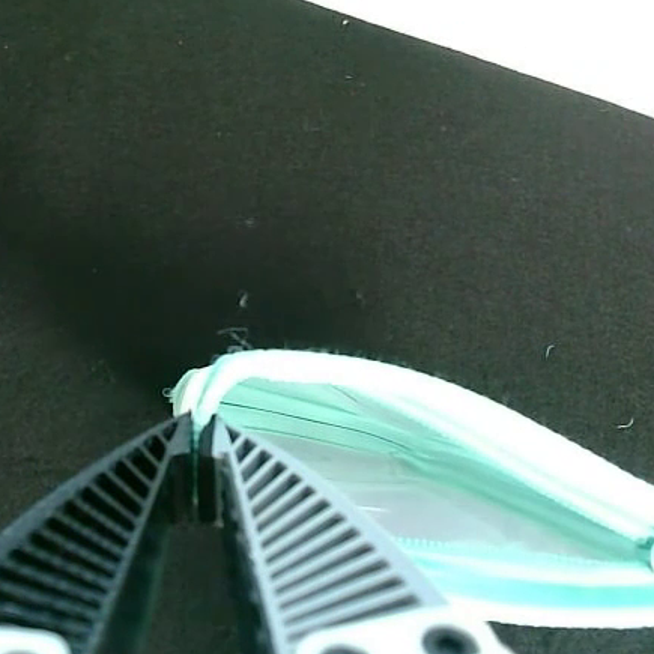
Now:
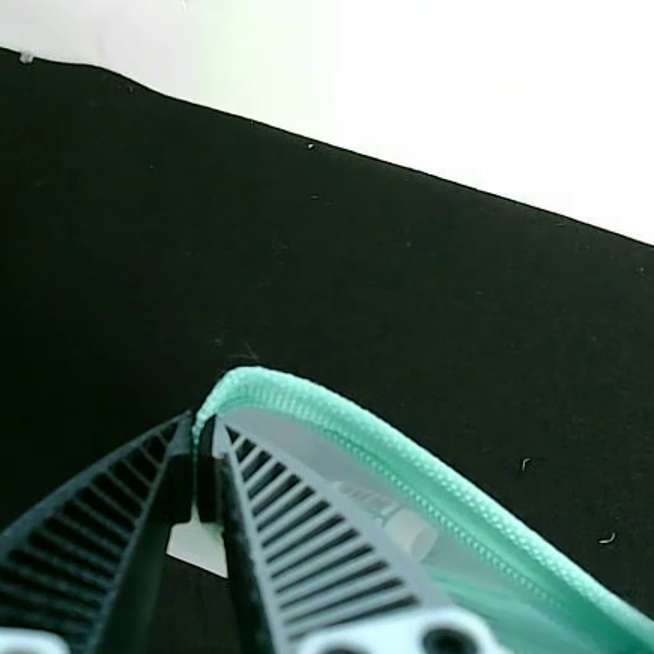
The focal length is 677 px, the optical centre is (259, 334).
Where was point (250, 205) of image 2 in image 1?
[282, 83]
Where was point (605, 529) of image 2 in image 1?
[624, 415]
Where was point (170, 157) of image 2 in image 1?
[201, 32]
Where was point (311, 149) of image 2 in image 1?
[346, 26]
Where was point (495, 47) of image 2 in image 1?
out of view
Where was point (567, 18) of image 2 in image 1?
out of view
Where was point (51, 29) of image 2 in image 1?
out of view
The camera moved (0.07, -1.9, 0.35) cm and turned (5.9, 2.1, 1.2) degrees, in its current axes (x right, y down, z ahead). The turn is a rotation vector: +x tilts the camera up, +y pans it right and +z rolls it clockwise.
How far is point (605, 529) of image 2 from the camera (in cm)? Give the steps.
Same point in image 1: (624, 415)
Lens distortion: small
With the camera's turn undone = (624, 415) rotated by (-5.9, -2.1, -1.2) degrees = (601, 477)
Shift in y = 477 - 529 = -52 px
Pixels from centre = 477 - 334 = 143 px
Depth = (focal length × move down - pixels from centre × move ahead) / shift = (677 × (-1.9) - 143 × 0.35) / (-52) = (-1286.3 - 50.05) / (-52) = -1336.35 / (-52) = 25.7 cm
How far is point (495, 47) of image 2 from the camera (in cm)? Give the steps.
Same point in image 1: out of view, so can't triangulate
Depth by eye ≈ 33.9 cm
